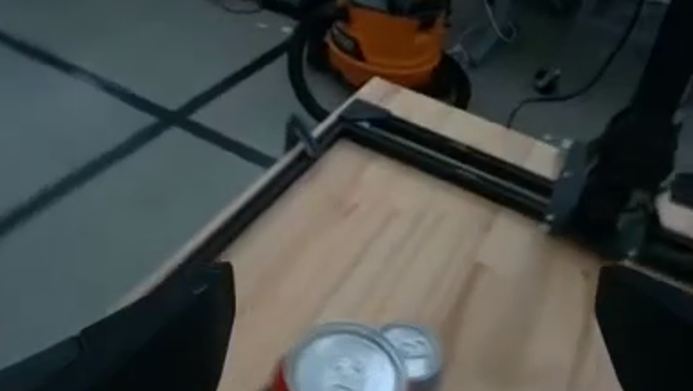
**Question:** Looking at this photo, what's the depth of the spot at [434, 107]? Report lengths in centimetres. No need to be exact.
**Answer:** ~93 cm

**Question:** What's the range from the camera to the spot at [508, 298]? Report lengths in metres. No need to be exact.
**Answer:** ~0.65 m

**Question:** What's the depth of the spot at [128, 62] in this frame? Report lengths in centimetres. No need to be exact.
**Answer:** ~247 cm

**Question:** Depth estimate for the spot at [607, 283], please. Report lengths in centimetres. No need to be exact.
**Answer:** ~10 cm

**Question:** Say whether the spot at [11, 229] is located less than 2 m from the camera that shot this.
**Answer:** yes

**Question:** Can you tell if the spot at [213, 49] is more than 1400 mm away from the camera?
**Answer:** yes

